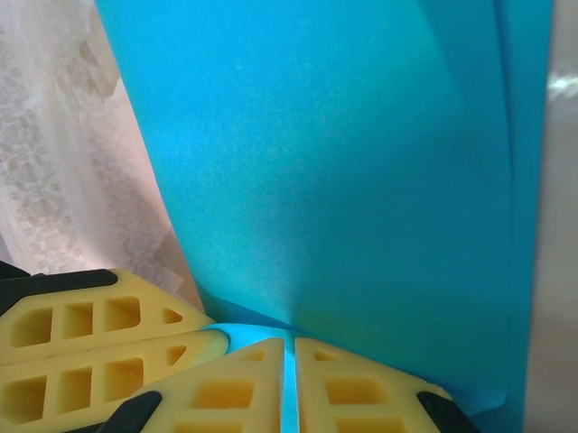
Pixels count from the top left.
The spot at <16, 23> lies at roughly 16.4 cm from the camera.
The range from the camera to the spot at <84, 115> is 14.4 cm.
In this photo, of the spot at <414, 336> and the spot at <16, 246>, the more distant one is the spot at <16, 246>.
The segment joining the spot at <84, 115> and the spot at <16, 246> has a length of 38.3 cm.
